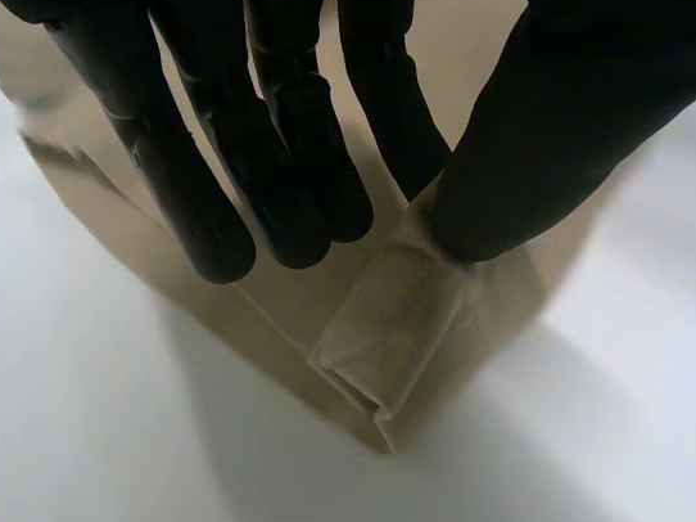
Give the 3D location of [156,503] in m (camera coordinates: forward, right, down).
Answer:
(0.166, -0.064, 0.081)

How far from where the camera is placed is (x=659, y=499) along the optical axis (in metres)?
0.151

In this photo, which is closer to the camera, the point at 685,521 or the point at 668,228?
the point at 685,521

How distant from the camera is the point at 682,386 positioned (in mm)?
169

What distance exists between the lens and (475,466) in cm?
16.0

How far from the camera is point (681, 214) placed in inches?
8.23

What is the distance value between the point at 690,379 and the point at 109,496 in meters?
0.203

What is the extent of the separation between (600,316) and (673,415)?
4.0cm

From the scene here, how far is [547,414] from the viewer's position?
0.167 metres

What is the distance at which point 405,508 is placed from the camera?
15.6 centimetres

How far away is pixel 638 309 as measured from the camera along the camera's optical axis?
18.6 centimetres

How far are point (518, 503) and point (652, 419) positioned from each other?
5.5cm

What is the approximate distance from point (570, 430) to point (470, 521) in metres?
0.045

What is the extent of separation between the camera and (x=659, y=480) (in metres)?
0.154

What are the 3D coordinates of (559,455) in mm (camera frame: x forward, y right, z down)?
(160, 68, 63)

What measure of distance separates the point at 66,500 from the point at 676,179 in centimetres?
27.3

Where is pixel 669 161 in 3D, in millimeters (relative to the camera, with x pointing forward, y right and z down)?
(225, 146, -45)

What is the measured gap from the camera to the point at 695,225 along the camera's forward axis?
0.205 metres

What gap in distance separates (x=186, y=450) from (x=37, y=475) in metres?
0.053
